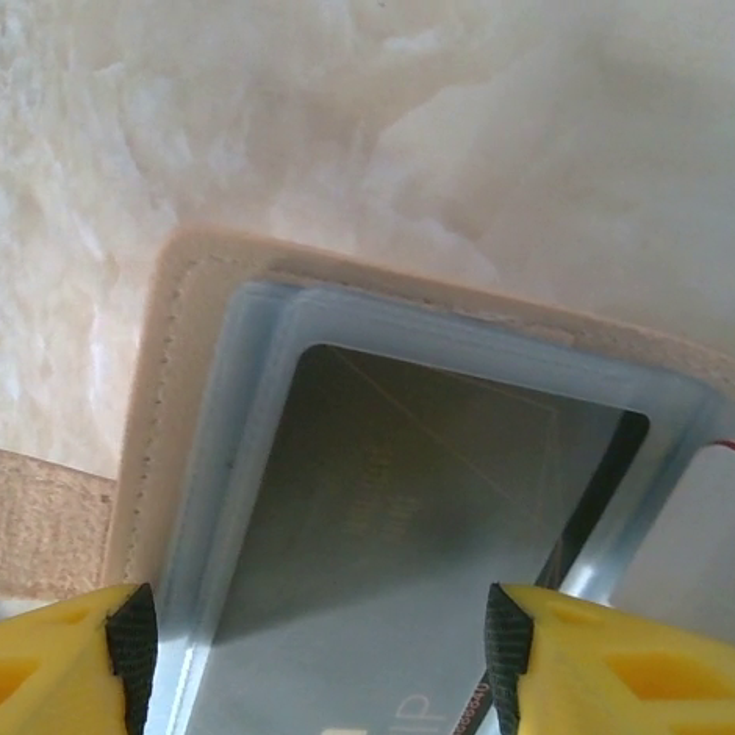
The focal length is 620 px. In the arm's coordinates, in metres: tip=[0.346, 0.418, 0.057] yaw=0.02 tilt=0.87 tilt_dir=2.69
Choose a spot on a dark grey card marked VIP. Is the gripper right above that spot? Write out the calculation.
Dark grey card marked VIP: pixel (396, 534)
Spot straight below the gripper: (356, 598)
Error right in the image ≈ 0.005 m
Error up in the image ≈ 0.011 m
Image right, in the arm's axes = (cos(yaw), sin(yaw)) = (cos(0.02), sin(0.02)) = (1.000, 0.020)
Image up, in the arm's axes = (-sin(yaw), cos(yaw)) = (-0.020, 1.000)
Move = error right · image right + error up · image up = 0.005 · (1.000, 0.020) + 0.011 · (-0.020, 1.000) = (0.005, 0.011) m
New position = tip + move = (0.346, 0.418) + (0.005, 0.011) = (0.351, 0.429) m
Length of the move = √(0.005² + 0.011²) = 0.012 m
Lined up (within 0.02 m)? 0.012 < 0.02, so yes
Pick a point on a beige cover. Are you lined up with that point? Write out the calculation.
Beige cover: pixel (152, 407)
Spot straight below the gripper: (356, 598)
Error right in the image ≈ -0.012 m
Error up in the image ≈ 0.032 m
Image right, in the arm's axes = (cos(yaw), sin(yaw)) = (cos(0.02), sin(0.02)) = (1.000, 0.020)
Image up, in the arm's axes = (-sin(yaw), cos(yaw)) = (-0.020, 1.000)
Move = error right · image right + error up · image up = -0.012 · (1.000, 0.020) + 0.032 · (-0.020, 1.000) = (-0.013, 0.032) m
New position = tip + move = (0.346, 0.418) + (-0.013, 0.032) = (0.333, 0.450) m
Length of the move = √((-0.013)² + 0.032²) = 0.035 m
Lined up (within 0.02 m)? 0.035 ≥ 0.02, so no
